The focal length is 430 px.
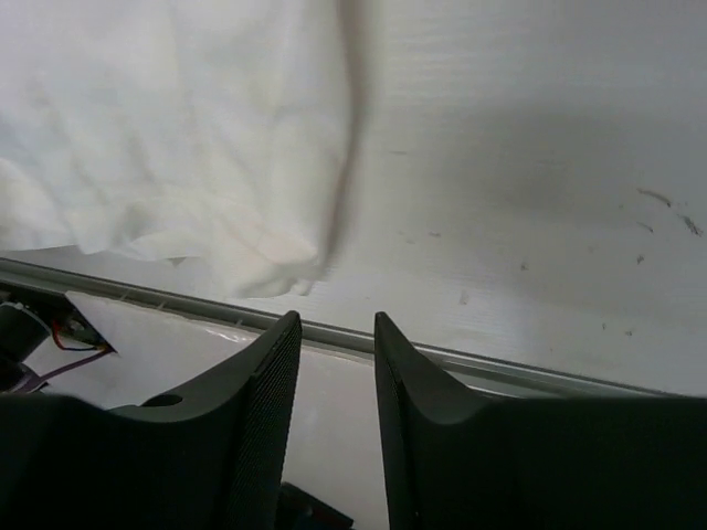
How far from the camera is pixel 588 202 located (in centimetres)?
19.6

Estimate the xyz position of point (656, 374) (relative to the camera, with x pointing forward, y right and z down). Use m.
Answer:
(0.258, 0.183, 0.062)

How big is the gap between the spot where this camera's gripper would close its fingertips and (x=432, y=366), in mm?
58

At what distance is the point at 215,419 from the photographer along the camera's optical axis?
62mm

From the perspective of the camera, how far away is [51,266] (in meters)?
0.45

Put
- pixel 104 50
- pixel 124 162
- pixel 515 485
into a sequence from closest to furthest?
pixel 515 485
pixel 104 50
pixel 124 162

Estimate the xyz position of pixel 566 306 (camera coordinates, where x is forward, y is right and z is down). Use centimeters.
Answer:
(24.5, 12.1, 2.0)

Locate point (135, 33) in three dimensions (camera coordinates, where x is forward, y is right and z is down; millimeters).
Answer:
(182, -93, -101)

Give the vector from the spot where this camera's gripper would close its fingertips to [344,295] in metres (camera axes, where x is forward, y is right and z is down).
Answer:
(0.160, -0.001, 0.000)

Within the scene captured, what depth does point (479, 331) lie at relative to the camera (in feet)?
0.94

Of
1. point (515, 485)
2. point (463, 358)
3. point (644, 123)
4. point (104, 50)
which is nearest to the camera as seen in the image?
point (515, 485)

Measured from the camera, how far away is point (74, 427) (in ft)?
0.12

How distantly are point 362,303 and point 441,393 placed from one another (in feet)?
0.75

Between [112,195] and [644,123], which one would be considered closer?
[644,123]

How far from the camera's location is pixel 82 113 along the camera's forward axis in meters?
0.21

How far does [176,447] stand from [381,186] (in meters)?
0.20

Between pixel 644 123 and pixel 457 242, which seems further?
pixel 457 242

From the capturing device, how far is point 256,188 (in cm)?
21.7

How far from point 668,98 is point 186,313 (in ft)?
1.30

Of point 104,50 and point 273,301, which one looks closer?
point 104,50

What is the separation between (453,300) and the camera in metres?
0.27

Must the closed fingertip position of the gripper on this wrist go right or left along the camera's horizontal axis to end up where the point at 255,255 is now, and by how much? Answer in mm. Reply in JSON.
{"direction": "left", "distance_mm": 49}

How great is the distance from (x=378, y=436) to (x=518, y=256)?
0.975 feet

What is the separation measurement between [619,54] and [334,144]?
0.12m

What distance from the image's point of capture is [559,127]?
0.581 feet

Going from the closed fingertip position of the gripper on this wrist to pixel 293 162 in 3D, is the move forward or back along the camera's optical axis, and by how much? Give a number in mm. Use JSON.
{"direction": "forward", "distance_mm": 54}

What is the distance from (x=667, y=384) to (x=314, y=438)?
1.276 ft
